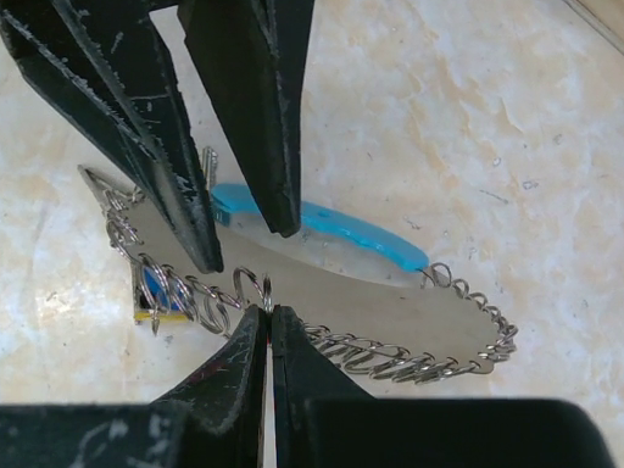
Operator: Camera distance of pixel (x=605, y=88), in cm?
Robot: Depth: 32.3 centimetres.
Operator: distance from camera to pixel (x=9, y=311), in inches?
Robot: Approximately 8.9 inches.
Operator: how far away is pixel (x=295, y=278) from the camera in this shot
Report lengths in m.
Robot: Maybe 0.250 metres.
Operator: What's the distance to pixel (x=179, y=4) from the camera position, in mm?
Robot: About 134 millimetres.
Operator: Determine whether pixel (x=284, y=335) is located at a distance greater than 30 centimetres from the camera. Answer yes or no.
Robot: No
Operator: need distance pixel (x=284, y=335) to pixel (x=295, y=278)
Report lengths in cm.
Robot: Just about 13.7 centimetres.
